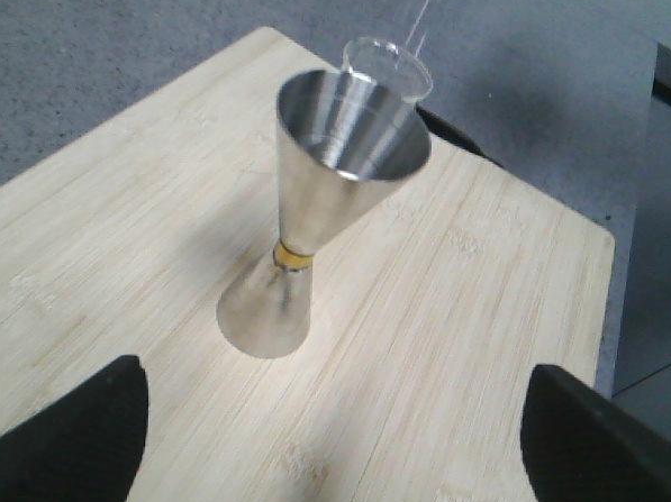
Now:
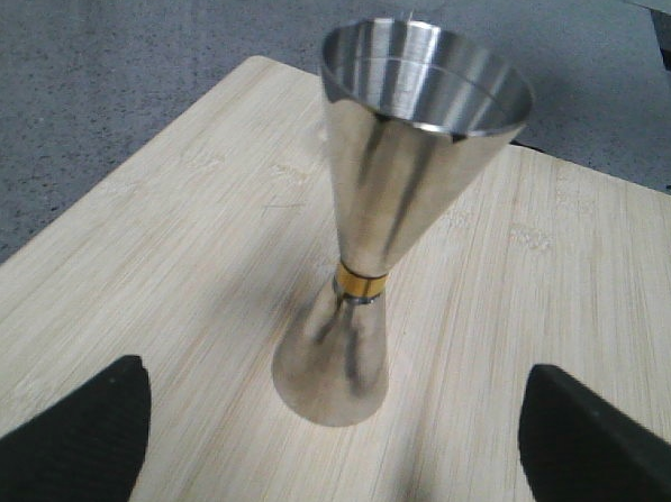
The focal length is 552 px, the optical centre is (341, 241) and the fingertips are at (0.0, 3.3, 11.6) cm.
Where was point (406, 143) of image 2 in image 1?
[325, 176]
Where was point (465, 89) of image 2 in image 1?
[390, 131]
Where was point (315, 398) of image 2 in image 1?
[245, 333]
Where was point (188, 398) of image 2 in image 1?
[146, 313]
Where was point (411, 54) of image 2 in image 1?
[353, 97]
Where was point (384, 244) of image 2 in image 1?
[311, 235]
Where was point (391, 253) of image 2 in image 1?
[317, 242]
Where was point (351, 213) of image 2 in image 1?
[288, 209]
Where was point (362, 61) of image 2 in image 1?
[312, 100]
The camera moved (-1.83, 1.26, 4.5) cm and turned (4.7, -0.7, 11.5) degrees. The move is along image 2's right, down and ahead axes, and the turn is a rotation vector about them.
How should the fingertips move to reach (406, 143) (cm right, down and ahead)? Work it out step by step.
Match in image 1: (325, 176)
Lens distortion: small
Without the rotation = (325, 176) rotated by (-4.7, 0.7, -11.5) degrees = (324, 225)
Parallax in x = 324 - 406 = -82 px
Pixels from centre = 324 - 341 = -17 px
Depth = (focal length * move right - pixels from centre * move ahead) / parallax = (552 * (-1.83) - (-17) * 4.5) / (-82) = (-1010.16 - (-76.5)) / (-82) = -933.66 / (-82) = 11.4 cm
Right of the camera = (x - centre x) * depth / focal length = (406 - 341) * 11.4 / 552 = 1.3 cm
Down from the camera = (y - centre y) * depth / focal length = (143 - 241) * 11.4 / 552 = -2.0 cm
From the fingertips = (right, down, depth) - fingertips = (1.3, -2.0, 11.4) - (0.0, 3.3, 11.6) = (1.3, -5.3, -0.2) cm
Between the fingers? no
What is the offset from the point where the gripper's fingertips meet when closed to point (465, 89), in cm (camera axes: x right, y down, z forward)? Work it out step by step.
Match in image 1: (390, 131)
Lens distortion: small
Without the rotation = (390, 131) rotated by (-4.7, 0.7, -11.5) degrees = (378, 169)
Parallax in x = 378 - 465 = -87 px
Pixels from centre = 378 - 341 = 37 px
Depth = (focal length * move right - pixels from centre * move ahead) / parallax = (552 * (-1.83) - 37 * 4.5) / (-87) = (-1010.16 - 166.5) / (-87) = -1176.66 / (-87) = 13.5 cm
Right of the camera = (x - centre x) * depth / focal length = (465 - 341) * 13.5 / 552 = 3.0 cm
Down from the camera = (y - centre y) * depth / focal length = (89 - 241) * 13.5 / 552 = -3.7 cm
From the fingertips = (right, down, depth) - fingertips = (3.0, -3.7, 13.5) - (0.0, 3.3, 11.6) = (3.0, -7.0, 1.9) cm
Between the fingers? no
